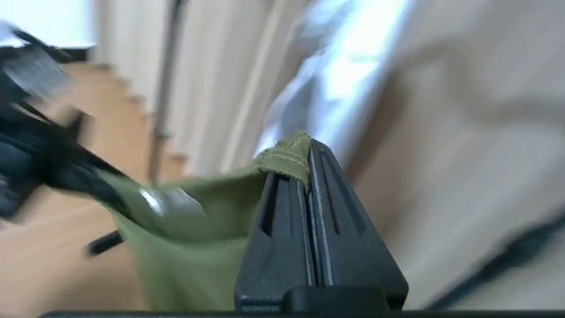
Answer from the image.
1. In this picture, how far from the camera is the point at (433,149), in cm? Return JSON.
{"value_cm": 58.6}
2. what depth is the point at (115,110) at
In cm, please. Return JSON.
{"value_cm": 133.1}
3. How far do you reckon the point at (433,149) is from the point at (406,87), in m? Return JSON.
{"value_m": 0.138}
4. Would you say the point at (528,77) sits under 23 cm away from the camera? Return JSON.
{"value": false}
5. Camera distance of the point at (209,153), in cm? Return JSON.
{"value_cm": 103.1}
